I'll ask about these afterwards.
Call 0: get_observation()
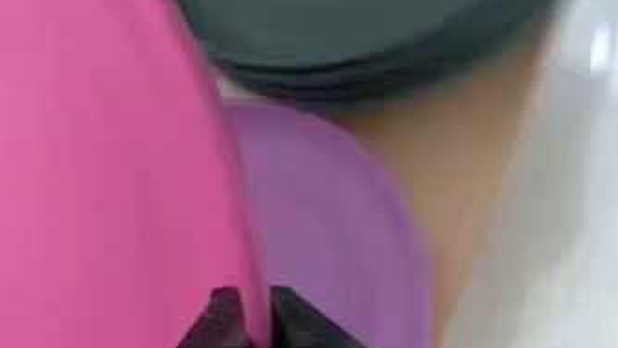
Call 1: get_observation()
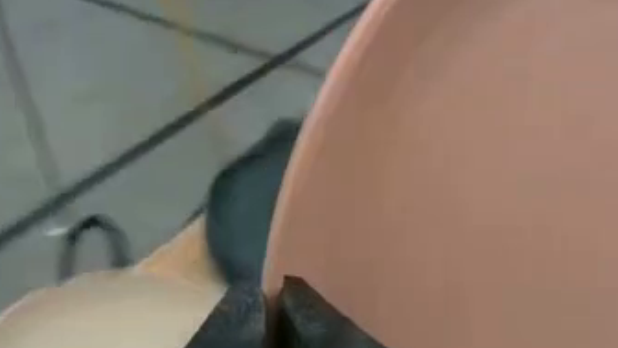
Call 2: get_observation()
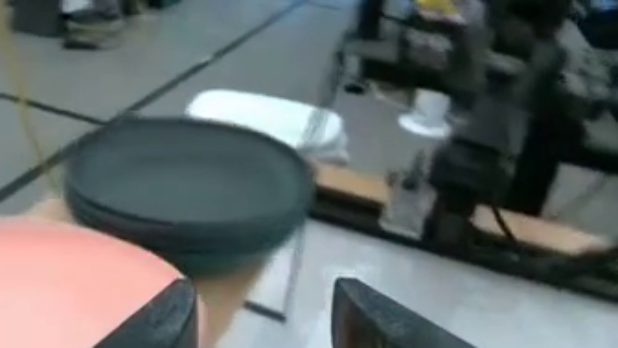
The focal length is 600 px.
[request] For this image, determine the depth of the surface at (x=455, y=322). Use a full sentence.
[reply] The surface at (x=455, y=322) is at a depth of 67.5 cm.
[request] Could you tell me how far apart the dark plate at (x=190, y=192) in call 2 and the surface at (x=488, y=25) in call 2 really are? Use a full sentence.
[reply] The straight-line distance between the dark plate at (x=190, y=192) in call 2 and the surface at (x=488, y=25) in call 2 is 29.7 cm.
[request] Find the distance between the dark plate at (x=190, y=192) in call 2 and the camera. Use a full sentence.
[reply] The dark plate at (x=190, y=192) in call 2 sits 47.1 cm from the camera.
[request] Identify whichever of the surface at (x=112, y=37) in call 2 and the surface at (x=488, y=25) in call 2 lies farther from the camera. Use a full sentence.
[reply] Looking at the surface at (x=112, y=37) in call 2 and the surface at (x=488, y=25) in call 2, the one further back is the surface at (x=112, y=37) in call 2.
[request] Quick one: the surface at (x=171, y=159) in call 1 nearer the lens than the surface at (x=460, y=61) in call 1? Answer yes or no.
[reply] No
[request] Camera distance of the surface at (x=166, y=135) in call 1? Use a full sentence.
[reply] The camera sees the surface at (x=166, y=135) in call 1 at a depth of 230.3 cm.
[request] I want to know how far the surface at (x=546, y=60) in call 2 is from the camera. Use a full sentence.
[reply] Relative to the camera, the surface at (x=546, y=60) in call 2 sits at a depth of 53.1 cm.
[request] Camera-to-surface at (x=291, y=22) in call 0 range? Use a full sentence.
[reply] Relative to the camera, the surface at (x=291, y=22) in call 0 sits at a depth of 23.6 cm.
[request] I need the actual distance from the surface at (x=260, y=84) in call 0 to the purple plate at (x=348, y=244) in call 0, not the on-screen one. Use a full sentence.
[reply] distance from the surface at (x=260, y=84) in call 0 to the purple plate at (x=348, y=244) in call 0 is roughly 7.3 cm
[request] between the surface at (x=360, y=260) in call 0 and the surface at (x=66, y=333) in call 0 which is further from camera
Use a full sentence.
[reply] Of the surface at (x=360, y=260) in call 0 and the surface at (x=66, y=333) in call 0, the one with the larger depth is the surface at (x=360, y=260) in call 0.
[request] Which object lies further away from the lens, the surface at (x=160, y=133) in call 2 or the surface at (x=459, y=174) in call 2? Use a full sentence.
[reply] Checking the surface at (x=160, y=133) in call 2 against the surface at (x=459, y=174) in call 2, the farther from the camera turns out to be the surface at (x=459, y=174) in call 2.
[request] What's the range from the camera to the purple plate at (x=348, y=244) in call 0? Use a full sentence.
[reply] Measured from the camera, the purple plate at (x=348, y=244) in call 0 is 24.4 cm away.
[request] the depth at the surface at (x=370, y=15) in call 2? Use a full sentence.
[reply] The distance from the camera to the surface at (x=370, y=15) in call 2 is 112.1 cm.
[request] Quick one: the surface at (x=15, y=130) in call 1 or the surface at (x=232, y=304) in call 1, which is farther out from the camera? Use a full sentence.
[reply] Checking the surface at (x=232, y=304) in call 1 against the surface at (x=15, y=130) in call 1, the farther from the camera turns out to be the surface at (x=15, y=130) in call 1.
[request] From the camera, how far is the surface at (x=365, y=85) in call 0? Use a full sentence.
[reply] Measured from the camera, the surface at (x=365, y=85) in call 0 is 22.2 cm away.
